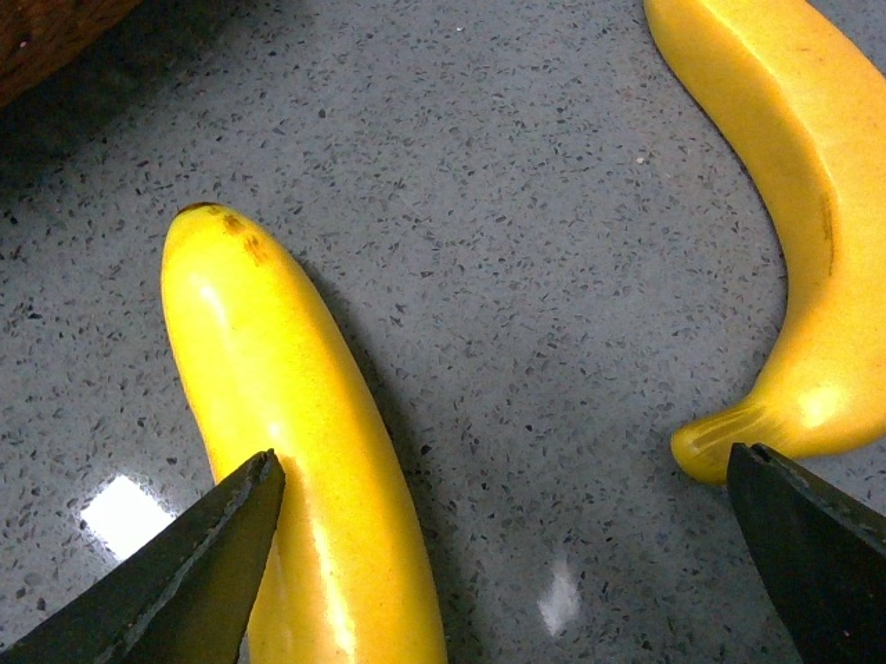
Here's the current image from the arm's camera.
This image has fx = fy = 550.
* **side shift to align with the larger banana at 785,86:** right: 4 inches
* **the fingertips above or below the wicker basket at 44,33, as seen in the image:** below
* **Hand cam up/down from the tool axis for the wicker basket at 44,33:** up
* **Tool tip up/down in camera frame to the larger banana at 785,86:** up
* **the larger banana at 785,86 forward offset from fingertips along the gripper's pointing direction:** 4 inches
